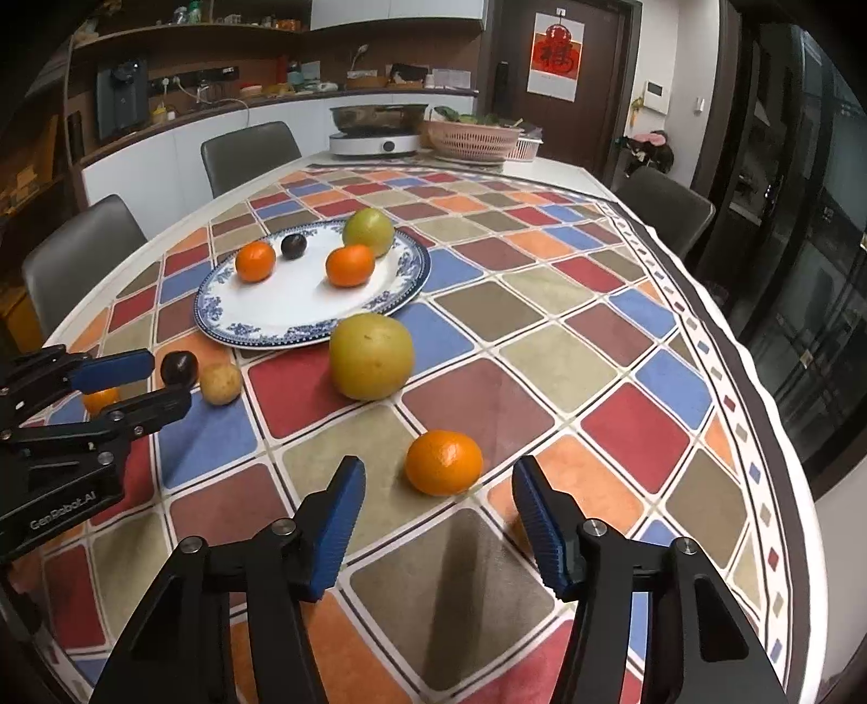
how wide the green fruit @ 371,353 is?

44 mm

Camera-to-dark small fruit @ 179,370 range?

171 mm

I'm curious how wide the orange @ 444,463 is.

36 mm

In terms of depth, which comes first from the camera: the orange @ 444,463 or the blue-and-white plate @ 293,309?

The orange

